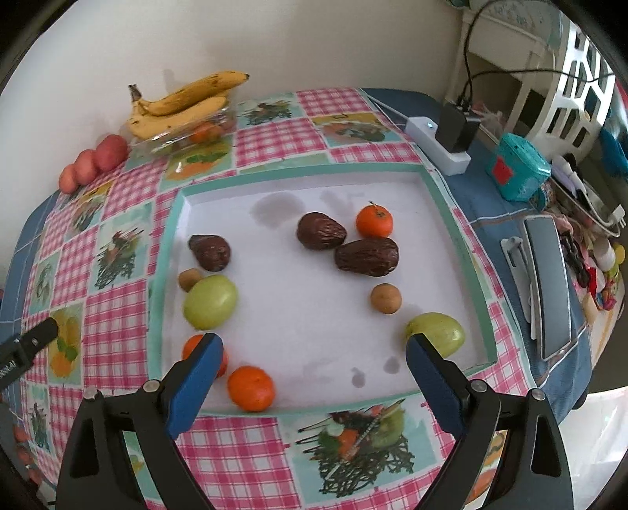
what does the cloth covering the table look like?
pink and white checks with food pictures
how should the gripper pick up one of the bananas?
close gently around its middle so the soft fruit doesn't get bruised.
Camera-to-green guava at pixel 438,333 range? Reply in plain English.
The picture puts the green guava at pixel 438,333 at a depth of 0.157 meters.
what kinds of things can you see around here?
fruit, a tray, a power strip, a phone and a teal container
